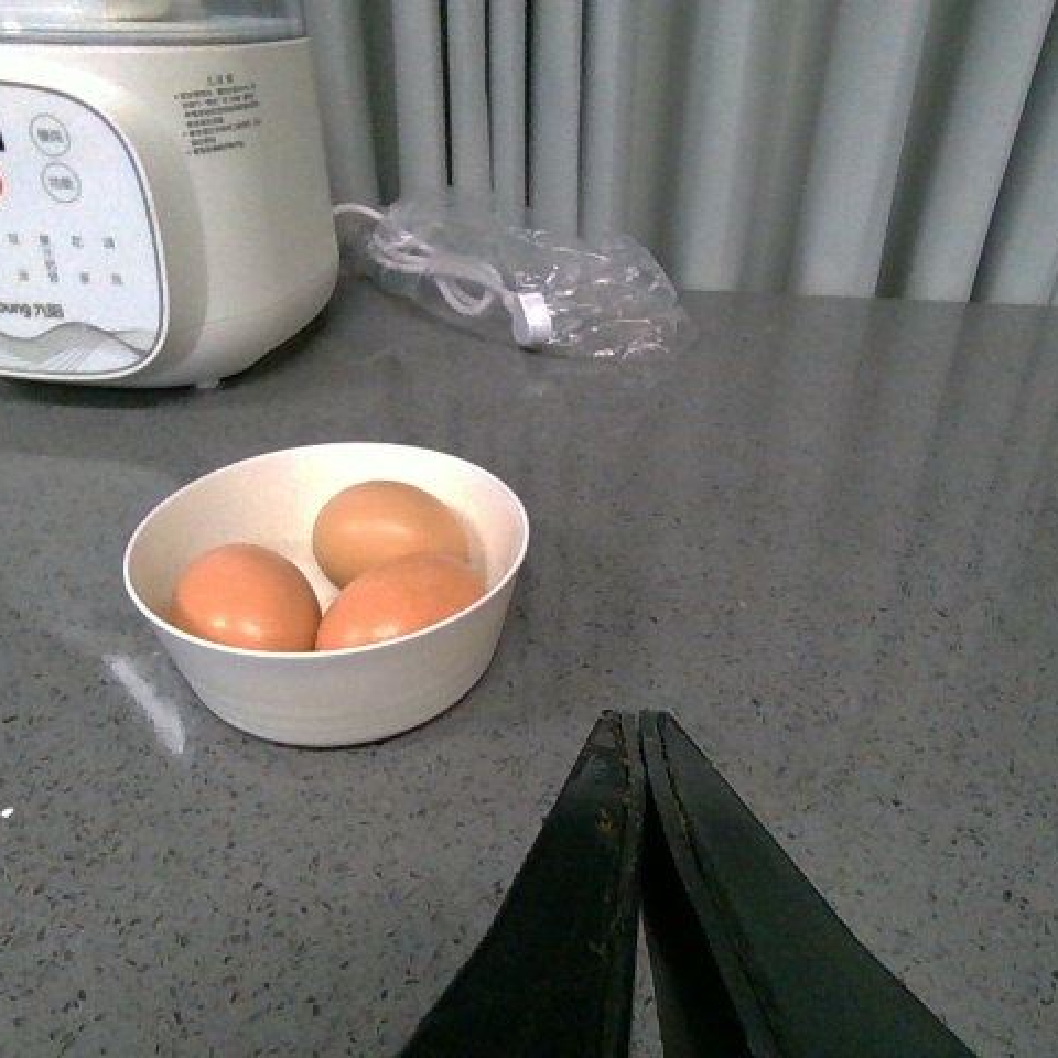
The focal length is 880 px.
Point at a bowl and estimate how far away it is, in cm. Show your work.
Pixel: (373, 693)
Endpoints: (131, 595), (510, 595)
Size in pixels = 510 - 131 = 379 px
True size ≈ 10.5 cm
Distance from the camera = focal length * true size / size in pixels = 880 * 10.5 / 379 = 24.4 cm
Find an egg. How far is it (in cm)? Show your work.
Pixel: (241, 596)
Endpoints: (178, 582), (320, 610)
Size in pixels = sqrt((320 - 178)^2 + (610 - 582)^2) = 145 px
True size ≈ 4.1 cm
Distance from the camera = focal length * true size / size in pixels = 880 * 4.1 / 145 = 24.9 cm
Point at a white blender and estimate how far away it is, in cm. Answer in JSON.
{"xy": [84, 181], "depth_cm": 37.8}
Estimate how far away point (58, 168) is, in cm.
37.6
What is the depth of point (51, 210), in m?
0.386
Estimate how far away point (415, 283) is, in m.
0.602
